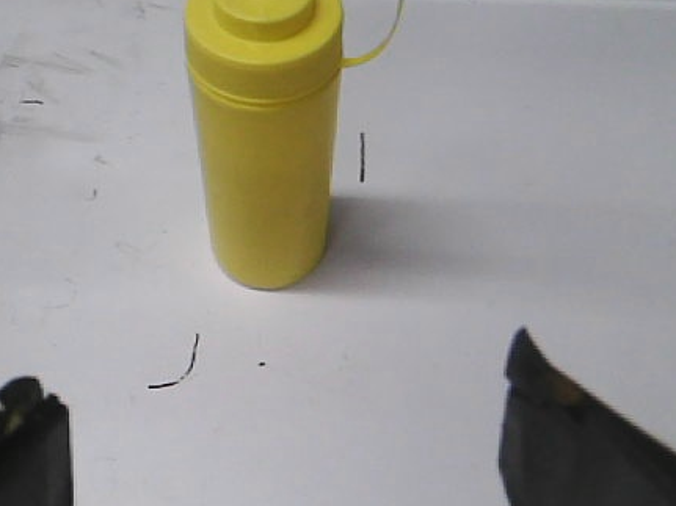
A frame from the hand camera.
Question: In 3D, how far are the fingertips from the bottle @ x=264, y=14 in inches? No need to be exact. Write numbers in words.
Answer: seven inches

